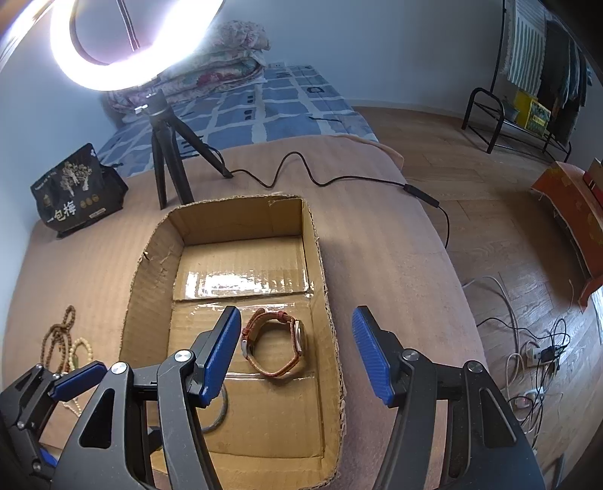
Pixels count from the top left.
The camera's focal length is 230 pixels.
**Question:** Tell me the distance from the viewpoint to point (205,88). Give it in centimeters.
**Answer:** 75.0 cm

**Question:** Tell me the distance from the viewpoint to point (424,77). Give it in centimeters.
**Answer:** 109.2 cm

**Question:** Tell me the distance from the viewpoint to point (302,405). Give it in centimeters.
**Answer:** 16.6 cm

